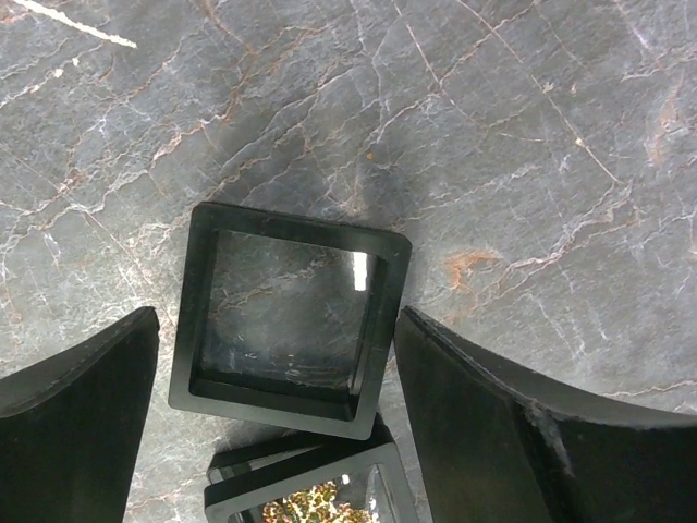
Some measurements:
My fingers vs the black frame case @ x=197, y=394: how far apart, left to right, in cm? left 2.7
